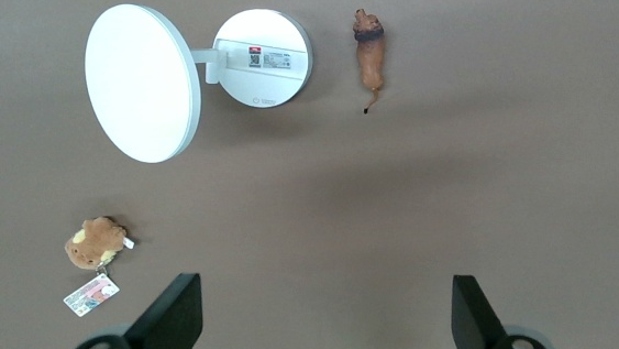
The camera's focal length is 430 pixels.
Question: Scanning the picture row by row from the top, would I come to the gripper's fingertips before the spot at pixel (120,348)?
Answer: yes

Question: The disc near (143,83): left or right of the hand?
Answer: left

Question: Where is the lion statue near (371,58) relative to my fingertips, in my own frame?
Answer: 28 mm right, 107 mm up, 331 mm forward

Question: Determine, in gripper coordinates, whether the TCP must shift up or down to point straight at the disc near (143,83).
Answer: up

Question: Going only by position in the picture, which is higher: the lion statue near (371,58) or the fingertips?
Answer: the lion statue near (371,58)

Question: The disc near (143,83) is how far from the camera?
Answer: 312 mm

